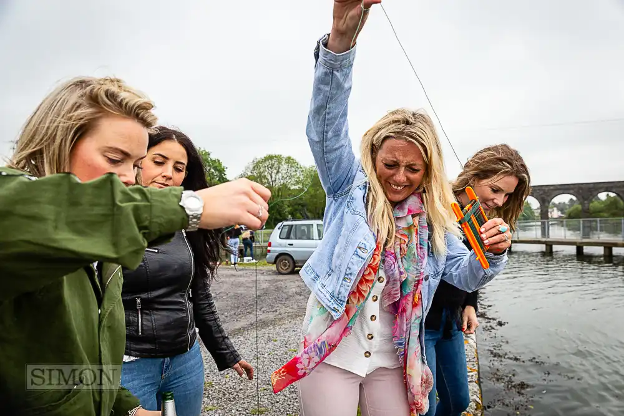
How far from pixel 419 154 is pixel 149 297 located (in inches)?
63.4

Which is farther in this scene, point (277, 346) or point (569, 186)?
point (569, 186)

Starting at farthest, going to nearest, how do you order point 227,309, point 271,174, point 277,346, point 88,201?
point 271,174, point 227,309, point 277,346, point 88,201

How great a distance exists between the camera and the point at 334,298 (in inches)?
79.7

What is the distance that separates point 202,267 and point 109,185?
1896 millimetres

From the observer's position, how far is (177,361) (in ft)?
7.46

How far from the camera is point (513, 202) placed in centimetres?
327

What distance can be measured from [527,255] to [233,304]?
2476cm

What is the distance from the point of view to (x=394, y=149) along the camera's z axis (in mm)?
2186

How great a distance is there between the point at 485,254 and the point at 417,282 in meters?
0.47

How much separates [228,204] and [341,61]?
1.04m

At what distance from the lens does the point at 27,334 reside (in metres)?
1.04

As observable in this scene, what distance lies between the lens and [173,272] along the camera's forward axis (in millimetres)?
2225

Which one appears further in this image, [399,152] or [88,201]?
[399,152]

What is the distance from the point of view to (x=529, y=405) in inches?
215

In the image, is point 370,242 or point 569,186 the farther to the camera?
point 569,186

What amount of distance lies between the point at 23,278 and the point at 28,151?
20.9 inches

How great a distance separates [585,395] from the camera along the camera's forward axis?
19.3 feet

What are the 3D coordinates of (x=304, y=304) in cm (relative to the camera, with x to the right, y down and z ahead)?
(-16, 222, 938)

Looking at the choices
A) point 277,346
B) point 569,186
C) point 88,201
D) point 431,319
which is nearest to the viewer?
point 88,201

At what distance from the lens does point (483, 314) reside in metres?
10.4

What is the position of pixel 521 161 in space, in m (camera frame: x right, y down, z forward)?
(1.61, -0.35, 3.14)

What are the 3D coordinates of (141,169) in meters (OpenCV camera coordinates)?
(-0.97, -0.22, 2.33)
